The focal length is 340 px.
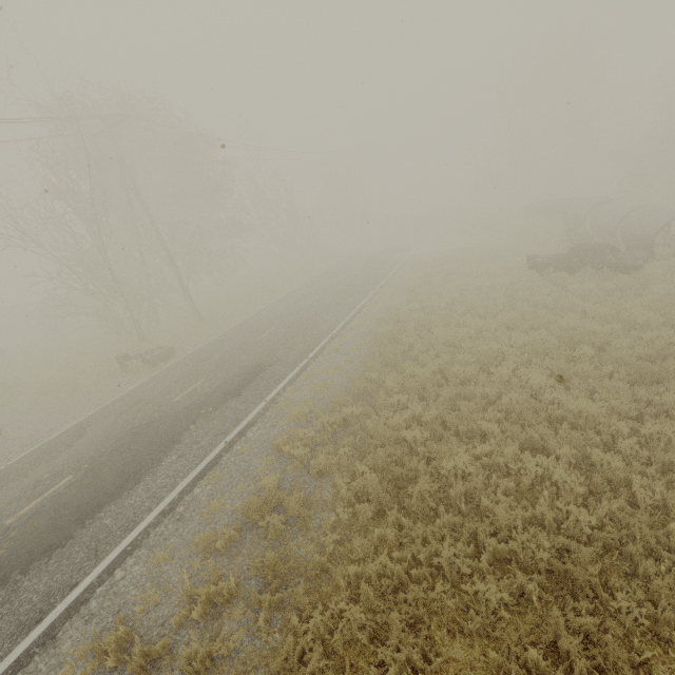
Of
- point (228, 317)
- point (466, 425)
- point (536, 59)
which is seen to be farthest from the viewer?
point (536, 59)

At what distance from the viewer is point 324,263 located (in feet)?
110

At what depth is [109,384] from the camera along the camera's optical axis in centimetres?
1571

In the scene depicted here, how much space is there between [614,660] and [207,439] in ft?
29.3

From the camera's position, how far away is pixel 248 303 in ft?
76.9

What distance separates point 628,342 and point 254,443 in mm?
10911

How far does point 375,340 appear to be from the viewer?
12742 millimetres

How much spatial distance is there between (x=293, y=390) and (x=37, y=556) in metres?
7.00

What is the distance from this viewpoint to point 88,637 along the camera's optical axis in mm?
5473

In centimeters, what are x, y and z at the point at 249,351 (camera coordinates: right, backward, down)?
(-388, -1486, 63)

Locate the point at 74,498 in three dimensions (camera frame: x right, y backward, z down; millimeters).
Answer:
(-6475, -8305, 3958)

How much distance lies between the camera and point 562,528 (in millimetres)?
5613

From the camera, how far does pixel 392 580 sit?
545 cm

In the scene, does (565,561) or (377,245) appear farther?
(377,245)

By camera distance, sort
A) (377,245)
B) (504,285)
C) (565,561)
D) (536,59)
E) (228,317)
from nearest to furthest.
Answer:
(565,561) → (504,285) → (228,317) → (377,245) → (536,59)

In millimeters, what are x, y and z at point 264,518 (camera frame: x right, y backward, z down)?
(-1469, -6762, 3624)

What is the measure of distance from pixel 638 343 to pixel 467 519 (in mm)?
7700

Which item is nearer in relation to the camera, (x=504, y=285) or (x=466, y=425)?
(x=466, y=425)

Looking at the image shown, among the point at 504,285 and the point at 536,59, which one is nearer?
the point at 504,285
